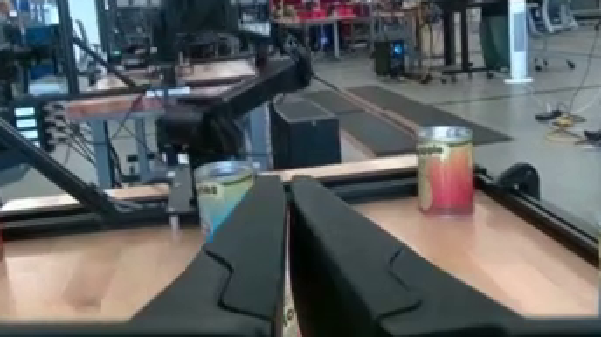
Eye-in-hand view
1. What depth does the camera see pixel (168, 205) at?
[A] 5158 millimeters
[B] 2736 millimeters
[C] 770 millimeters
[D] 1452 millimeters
C
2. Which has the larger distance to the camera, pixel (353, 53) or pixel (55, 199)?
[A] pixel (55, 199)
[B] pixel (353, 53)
B
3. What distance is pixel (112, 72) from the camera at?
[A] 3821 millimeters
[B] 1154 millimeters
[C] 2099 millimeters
C
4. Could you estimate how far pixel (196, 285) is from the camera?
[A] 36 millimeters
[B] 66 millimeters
B
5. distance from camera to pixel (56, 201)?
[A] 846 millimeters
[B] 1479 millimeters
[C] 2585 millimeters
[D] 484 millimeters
A
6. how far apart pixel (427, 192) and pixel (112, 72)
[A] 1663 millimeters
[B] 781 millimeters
A
